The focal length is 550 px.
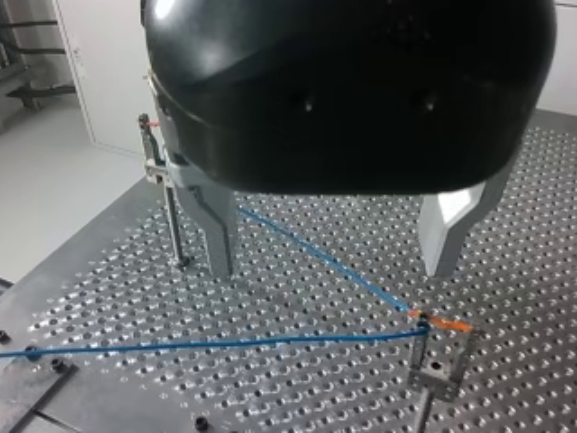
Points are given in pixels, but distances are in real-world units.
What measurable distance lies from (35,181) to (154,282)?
1.58m

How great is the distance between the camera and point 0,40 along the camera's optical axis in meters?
2.09

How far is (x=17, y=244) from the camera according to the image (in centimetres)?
168.6

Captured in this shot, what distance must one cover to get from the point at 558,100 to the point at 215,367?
1093mm

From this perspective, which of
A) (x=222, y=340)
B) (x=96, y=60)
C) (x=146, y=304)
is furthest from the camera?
(x=96, y=60)

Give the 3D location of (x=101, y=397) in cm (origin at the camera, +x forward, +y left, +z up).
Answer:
(45.0, 15.4, -15.0)

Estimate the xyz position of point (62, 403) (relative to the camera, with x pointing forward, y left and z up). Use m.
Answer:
(0.446, 0.185, -0.153)

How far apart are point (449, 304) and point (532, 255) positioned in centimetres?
12.5

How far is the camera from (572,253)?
0.59 metres

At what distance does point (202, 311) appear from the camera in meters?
0.53

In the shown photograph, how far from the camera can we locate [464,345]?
301 mm

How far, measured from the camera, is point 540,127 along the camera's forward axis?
80.2 cm

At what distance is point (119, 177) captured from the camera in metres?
1.94

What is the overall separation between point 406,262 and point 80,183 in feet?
5.25

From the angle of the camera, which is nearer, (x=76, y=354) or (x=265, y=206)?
(x=76, y=354)

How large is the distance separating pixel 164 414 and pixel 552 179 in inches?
21.44

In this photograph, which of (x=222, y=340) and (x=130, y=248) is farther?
(x=130, y=248)

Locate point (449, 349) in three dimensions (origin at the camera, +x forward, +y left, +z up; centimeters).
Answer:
(49.0, -14.5, -11.9)

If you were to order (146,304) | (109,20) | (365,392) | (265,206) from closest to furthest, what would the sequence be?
(365,392)
(146,304)
(265,206)
(109,20)

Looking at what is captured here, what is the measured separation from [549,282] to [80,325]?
461 mm

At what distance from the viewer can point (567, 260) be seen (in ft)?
1.90

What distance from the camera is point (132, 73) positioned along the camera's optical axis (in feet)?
5.86
